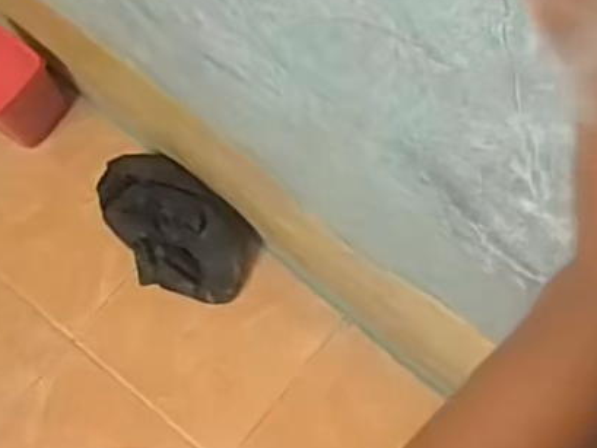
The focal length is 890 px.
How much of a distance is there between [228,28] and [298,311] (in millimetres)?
726

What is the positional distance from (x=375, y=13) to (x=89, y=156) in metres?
1.01

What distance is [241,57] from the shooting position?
72.5 centimetres

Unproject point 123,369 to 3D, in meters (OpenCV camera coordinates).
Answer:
(-0.265, 0.222, 1.382)

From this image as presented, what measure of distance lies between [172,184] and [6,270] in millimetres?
288

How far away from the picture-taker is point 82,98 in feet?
4.85

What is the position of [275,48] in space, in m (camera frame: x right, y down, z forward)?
(-0.017, -0.127, 0.653)

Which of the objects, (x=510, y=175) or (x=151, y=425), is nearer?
(x=510, y=175)

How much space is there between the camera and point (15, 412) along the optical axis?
1368 mm

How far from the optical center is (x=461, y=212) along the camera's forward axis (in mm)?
654

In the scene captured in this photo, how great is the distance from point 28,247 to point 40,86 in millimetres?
248

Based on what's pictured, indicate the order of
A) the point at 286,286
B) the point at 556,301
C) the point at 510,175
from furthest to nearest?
1. the point at 286,286
2. the point at 510,175
3. the point at 556,301

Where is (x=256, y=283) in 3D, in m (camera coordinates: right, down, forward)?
(-0.064, 0.092, 1.375)

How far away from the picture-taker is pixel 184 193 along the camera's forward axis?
1.38m

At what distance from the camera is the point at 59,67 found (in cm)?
144.7

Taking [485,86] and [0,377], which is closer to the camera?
[485,86]

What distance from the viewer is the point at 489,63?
17.37 inches

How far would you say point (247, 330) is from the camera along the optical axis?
1372 mm

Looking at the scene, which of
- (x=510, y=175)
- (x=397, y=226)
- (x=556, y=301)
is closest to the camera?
(x=556, y=301)

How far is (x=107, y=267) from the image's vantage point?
55.12 inches

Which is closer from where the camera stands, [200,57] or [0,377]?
[200,57]

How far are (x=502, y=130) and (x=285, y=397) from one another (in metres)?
0.92

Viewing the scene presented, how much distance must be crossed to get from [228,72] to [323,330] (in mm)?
639
